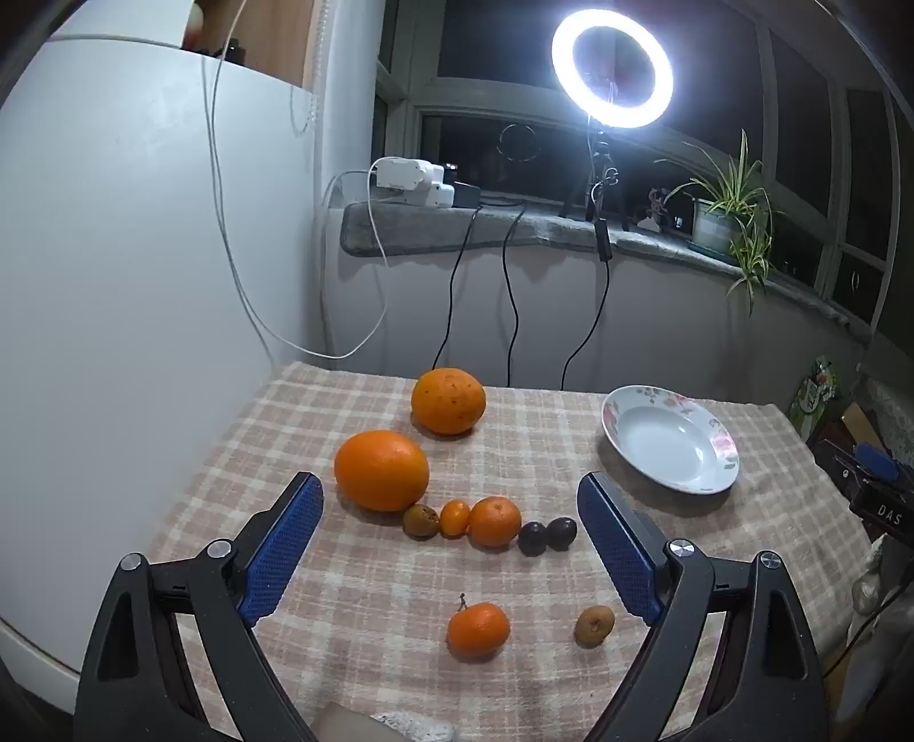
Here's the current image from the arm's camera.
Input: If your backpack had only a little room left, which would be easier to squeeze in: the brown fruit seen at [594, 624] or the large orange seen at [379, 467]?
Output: The brown fruit.
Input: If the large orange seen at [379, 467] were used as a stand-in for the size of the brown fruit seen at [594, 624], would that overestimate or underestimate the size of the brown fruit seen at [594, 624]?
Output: Overestimate.
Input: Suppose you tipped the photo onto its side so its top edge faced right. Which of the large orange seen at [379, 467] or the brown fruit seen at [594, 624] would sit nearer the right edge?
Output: The large orange.
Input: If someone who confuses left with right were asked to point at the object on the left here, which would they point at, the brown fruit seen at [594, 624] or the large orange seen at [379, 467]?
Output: The brown fruit.
